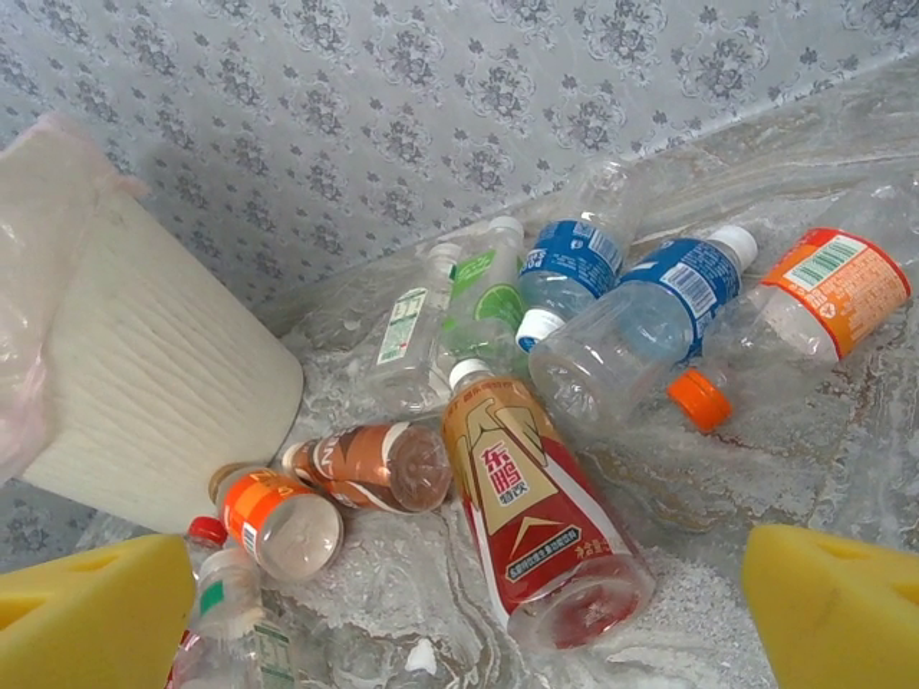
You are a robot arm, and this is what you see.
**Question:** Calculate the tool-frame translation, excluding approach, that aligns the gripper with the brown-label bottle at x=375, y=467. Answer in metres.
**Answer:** 0.052 m to the left, 0.140 m down

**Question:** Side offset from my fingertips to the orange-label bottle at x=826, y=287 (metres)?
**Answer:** 0.168 m to the right

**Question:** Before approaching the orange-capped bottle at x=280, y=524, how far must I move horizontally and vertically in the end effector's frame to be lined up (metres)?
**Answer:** 0.118 m to the left, 0.188 m down

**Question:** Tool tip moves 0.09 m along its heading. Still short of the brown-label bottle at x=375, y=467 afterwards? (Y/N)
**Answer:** Y

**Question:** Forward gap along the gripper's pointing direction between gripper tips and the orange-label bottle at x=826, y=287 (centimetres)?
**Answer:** 17.3 cm

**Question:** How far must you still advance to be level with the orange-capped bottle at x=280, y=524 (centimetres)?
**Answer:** 21.0 cm

